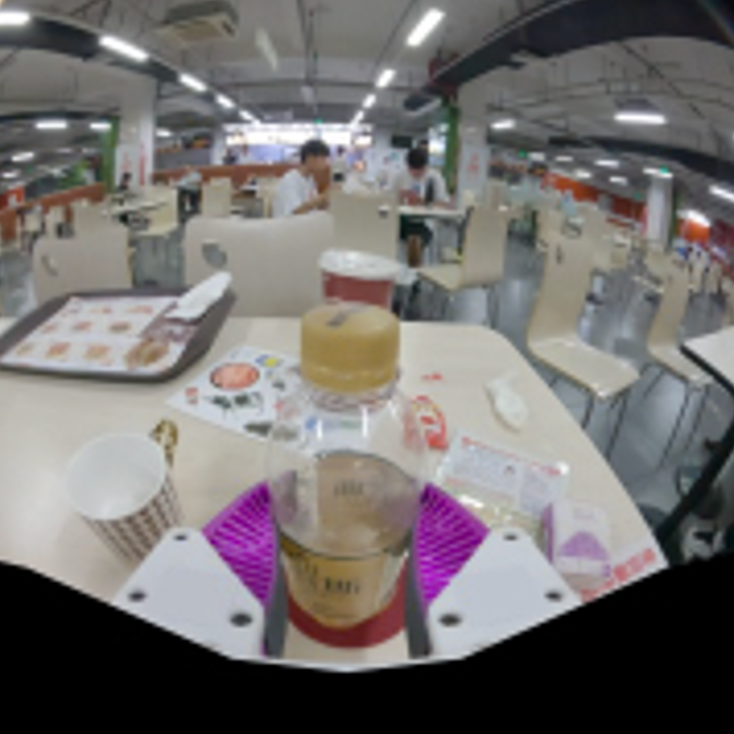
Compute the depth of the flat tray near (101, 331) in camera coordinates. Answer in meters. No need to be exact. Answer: 0.4 m
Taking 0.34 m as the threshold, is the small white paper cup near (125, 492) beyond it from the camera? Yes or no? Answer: no
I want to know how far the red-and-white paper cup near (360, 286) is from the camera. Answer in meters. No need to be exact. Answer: 0.4 m
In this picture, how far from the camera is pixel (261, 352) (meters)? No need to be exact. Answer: 0.4 m
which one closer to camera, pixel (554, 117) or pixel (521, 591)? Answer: pixel (521, 591)
